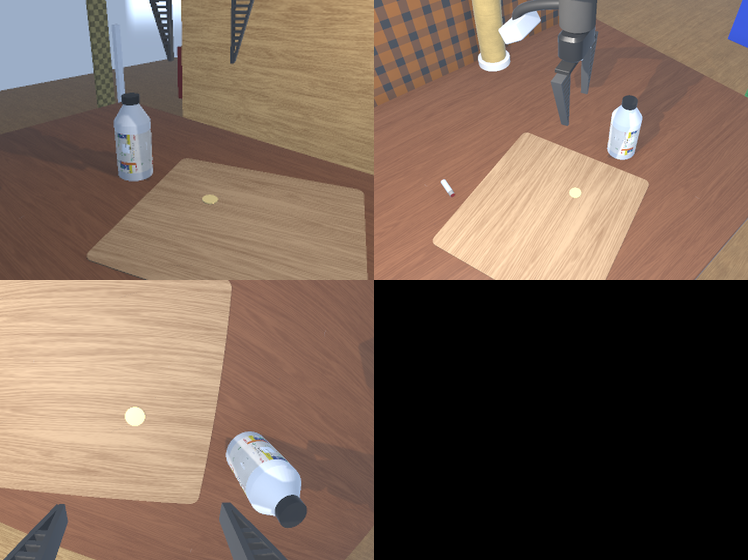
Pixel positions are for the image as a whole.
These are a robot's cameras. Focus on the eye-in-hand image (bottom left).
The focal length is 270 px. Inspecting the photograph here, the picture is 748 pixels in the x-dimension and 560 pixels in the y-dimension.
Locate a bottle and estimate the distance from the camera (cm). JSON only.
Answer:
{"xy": [266, 478], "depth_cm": 26.2}

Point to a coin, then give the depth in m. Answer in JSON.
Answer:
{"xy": [134, 416], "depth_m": 0.331}

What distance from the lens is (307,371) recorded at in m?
0.348

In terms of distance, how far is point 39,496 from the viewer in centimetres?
34.8

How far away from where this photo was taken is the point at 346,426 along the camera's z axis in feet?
1.254

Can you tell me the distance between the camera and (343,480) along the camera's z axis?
413mm

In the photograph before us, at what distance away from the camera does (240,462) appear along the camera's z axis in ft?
1.031

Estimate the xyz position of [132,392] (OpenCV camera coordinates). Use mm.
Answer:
(-65, -34, 324)

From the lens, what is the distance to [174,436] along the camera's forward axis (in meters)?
0.348

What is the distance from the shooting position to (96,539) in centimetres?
38.3

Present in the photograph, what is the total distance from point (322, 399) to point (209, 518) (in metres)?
0.244

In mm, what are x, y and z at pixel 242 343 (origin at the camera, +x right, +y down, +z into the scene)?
(70, -95, 327)

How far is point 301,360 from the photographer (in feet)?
1.124
